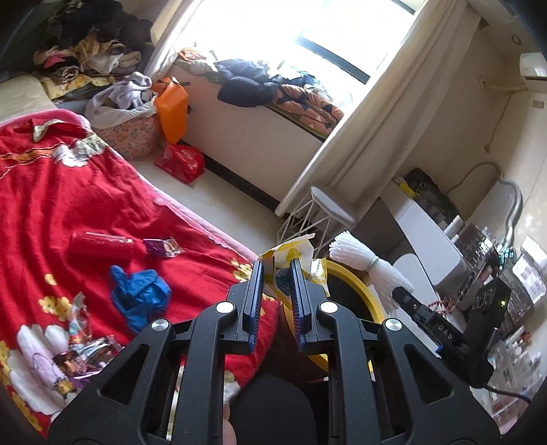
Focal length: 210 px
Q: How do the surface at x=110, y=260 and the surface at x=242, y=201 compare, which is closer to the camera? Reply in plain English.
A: The nearer to the camera, of the surface at x=110, y=260 and the surface at x=242, y=201, is the surface at x=110, y=260.
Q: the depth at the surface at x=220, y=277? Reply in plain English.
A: Looking through the camera, the surface at x=220, y=277 is about 12.0 in away.
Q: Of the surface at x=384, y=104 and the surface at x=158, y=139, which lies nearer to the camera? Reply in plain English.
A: The nearer to the camera, of the surface at x=384, y=104 and the surface at x=158, y=139, is the surface at x=384, y=104.
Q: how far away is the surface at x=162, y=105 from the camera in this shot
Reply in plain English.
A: The distance between the lens and the surface at x=162, y=105 is 41.7 in.
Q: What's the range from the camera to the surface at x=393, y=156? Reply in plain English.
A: The depth at the surface at x=393, y=156 is 45.7 in.
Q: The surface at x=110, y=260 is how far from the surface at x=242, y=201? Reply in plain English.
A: The surface at x=110, y=260 lies at a distance from the surface at x=242, y=201 of about 52.1 in.
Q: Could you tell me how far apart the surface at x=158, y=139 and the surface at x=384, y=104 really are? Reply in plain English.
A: The segment joining the surface at x=158, y=139 and the surface at x=384, y=104 has a length of 59.9 in.
